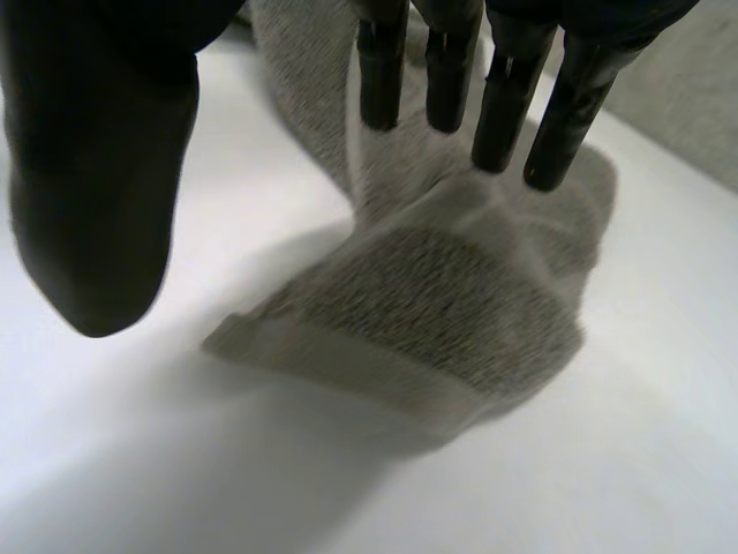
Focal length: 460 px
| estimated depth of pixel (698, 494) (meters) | 0.195 |
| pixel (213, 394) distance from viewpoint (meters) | 0.166 |
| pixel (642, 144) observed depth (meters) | 0.630 |
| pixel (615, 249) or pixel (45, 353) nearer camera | pixel (45, 353) |
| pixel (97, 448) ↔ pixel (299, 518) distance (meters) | 0.070 |
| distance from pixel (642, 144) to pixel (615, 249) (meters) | 0.383 |
